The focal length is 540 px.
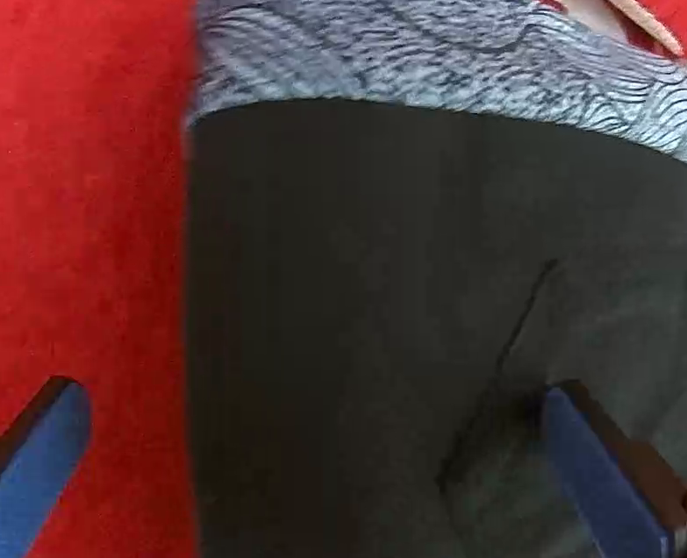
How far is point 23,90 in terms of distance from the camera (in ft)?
0.392

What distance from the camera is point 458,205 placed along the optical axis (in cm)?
10.5

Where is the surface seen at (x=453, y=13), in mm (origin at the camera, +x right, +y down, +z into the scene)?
(24, -56, 104)

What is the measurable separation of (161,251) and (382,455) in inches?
3.21

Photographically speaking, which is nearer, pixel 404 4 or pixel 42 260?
pixel 404 4

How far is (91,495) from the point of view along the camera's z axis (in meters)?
0.133

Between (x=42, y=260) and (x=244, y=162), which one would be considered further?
(x=42, y=260)

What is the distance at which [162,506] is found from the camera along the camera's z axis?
14.2 cm

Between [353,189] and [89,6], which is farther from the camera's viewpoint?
[89,6]

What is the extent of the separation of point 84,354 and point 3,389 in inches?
1.00

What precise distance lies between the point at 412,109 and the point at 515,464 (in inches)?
3.02

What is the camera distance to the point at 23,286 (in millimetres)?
123

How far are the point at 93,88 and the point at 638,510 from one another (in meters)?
0.155

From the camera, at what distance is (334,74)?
0.316 ft

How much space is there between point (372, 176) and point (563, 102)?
0.184 feet

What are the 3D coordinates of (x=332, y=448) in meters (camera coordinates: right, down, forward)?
(-0.002, 0.030, 0.094)

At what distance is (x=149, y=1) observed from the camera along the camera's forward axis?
0.133m

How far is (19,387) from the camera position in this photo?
124mm

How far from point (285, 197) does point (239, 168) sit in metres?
0.010

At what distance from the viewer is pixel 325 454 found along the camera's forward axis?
93mm

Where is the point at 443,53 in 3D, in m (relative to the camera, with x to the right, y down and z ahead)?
(0.021, -0.046, 0.103)
